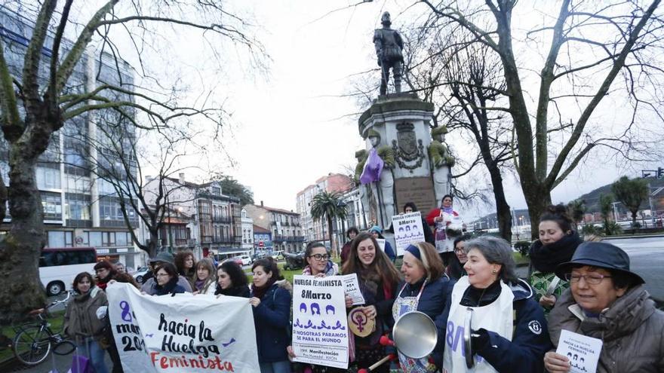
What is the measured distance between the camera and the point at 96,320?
207 inches

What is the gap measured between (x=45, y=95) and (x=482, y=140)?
1676 centimetres

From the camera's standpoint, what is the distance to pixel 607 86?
27.6 feet

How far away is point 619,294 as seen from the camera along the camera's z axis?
7.29 feet

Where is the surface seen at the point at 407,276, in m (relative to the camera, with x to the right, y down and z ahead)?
(0.65, 0.79, 3.54)

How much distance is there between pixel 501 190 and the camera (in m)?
19.8

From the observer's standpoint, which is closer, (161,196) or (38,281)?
(38,281)

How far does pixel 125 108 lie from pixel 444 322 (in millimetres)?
19844

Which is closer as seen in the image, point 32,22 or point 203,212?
point 32,22

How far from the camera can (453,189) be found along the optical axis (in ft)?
67.0

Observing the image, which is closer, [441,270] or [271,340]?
[441,270]

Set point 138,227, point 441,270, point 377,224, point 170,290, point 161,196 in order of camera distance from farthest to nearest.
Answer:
1. point 138,227
2. point 161,196
3. point 377,224
4. point 170,290
5. point 441,270

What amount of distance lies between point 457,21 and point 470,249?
707cm

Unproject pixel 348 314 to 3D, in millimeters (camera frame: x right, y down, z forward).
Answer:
(160, 1267, 4016)

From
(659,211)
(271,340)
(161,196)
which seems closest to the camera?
(271,340)

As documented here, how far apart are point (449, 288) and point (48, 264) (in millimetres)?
33090

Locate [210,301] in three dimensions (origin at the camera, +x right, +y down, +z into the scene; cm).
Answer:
(-133, 126, 446)

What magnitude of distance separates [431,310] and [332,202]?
2294 inches

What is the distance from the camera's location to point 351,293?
13.0ft

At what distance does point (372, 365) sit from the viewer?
3.80 meters

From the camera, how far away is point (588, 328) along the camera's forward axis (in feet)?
7.18

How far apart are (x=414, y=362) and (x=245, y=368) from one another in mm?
1845

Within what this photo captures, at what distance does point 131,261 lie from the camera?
53.4 meters
